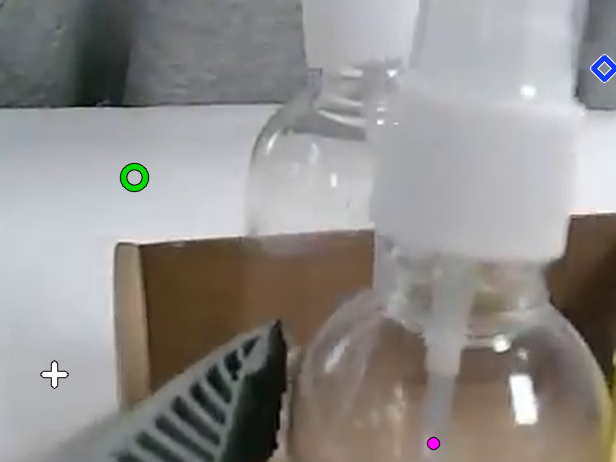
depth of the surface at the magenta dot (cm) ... 9.5
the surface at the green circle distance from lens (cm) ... 31.4
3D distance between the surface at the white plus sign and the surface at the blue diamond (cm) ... 32.1
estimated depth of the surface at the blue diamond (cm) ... 40.9
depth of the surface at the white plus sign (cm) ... 22.4
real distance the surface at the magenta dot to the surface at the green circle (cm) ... 24.0
